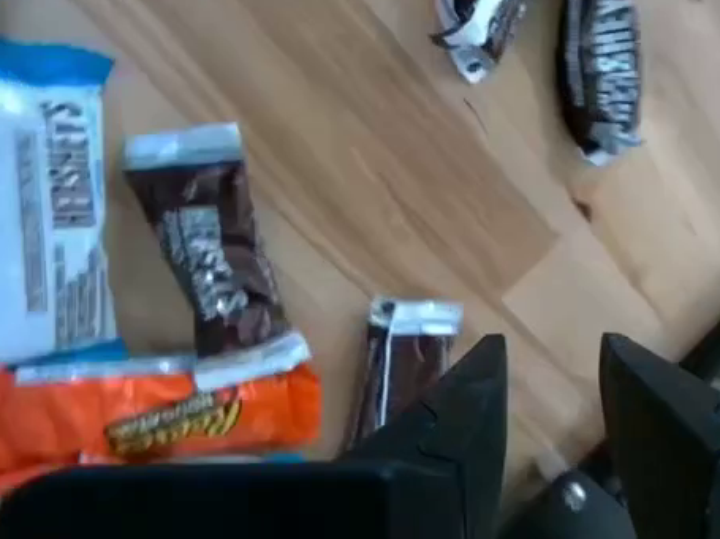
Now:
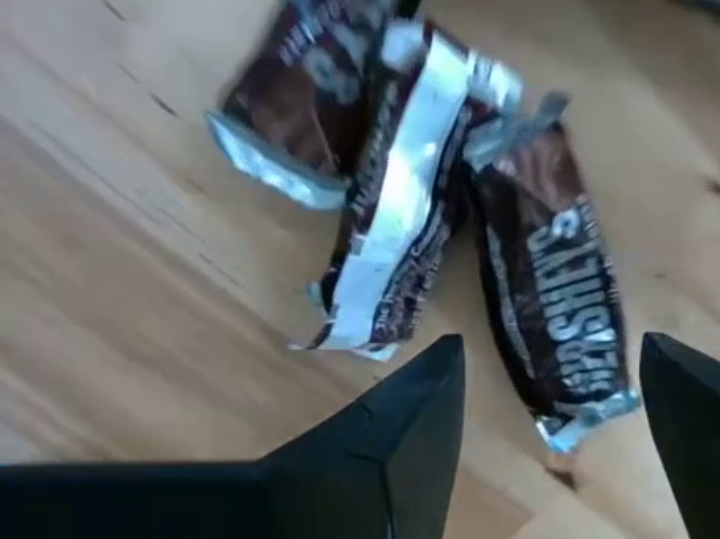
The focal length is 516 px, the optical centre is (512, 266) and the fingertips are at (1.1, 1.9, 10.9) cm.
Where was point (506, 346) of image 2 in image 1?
[564, 79]
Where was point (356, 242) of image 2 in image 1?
out of view
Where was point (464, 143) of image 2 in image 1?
out of view
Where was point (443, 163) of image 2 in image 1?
out of view
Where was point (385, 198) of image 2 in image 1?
out of view
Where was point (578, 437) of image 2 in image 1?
[603, 160]
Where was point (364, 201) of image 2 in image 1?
out of view
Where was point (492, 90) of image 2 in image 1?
out of view
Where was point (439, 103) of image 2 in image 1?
out of view
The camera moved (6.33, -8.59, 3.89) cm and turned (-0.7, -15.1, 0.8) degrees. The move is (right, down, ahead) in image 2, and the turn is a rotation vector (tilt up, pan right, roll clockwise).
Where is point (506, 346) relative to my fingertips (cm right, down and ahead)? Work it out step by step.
Match in image 1: (564, 79)
Lens distortion: small
Corrected for the turn = (564, 79) rotated by (0.7, 15.1, -0.8) degrees = (706, 58)
Parallax in y = 58 - 346 = -288 px
Pixels from centre = 58 - 266 = -208 px
Depth = (focal length * move down - pixels from centre * move ahead) / parallax = (516 * (-8.59) - (-208) * 3.89) / (-288) = (-4432.44 - (-809.12)) / (-288) = -3623.32 / (-288) = 12.6 cm
Right of the camera = (x - centre x) * depth / focal length = (506 - 512) * 12.6 / 516 = -0.1 cm
Down from the camera = (y - centre y) * depth / focal length = (346 - 266) * 12.6 / 516 = 2.0 cm
Offset = (right, down, depth) - fingertips = (-0.1, 2.0, 12.6) - (1.1, 1.9, 10.9) = (-1.2, 0.1, 1.7) cm
Between the fingers? no
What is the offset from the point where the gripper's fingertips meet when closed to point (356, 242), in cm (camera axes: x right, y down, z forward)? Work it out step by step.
Match in image 1: out of view, so can't triangulate
Estimated depth: about 10.2 cm
Right of the camera = (x - centre x) * depth / focal length = (356 - 512) * 10.2 / 516 = -3.1 cm
Down from the camera = (y - centre y) * depth / focal length = (242 - 266) * 10.2 / 516 = -0.5 cm
Offset = (right, down, depth) - fingertips = (-3.1, -0.5, 10.2) - (1.1, 1.9, 10.9) = (-4.2, -2.4, -0.7) cm
Between the fingers? no
